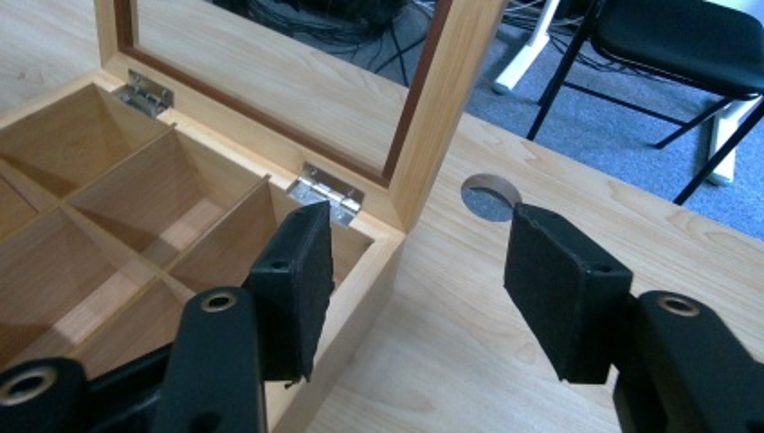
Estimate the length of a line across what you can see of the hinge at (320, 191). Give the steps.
Physical span ≈ 3.8 cm
Edge pixels: (298, 179), (358, 212)
Apparent span = √((358 - 298)² + (212 - 179)²) = 68 px
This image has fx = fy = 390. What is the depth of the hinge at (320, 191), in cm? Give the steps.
Distance from the camera = focal length × physical span / apparent span = 390 × 3.8 / 68 = 21.8 cm
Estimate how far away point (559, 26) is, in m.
1.671
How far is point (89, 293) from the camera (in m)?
0.227
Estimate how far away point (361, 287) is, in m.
0.175
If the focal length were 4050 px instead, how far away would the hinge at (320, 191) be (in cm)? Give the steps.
Distance from the camera = focal length × physical span / apparent span = 4050 × 3.8 / 68 = 226.3 cm
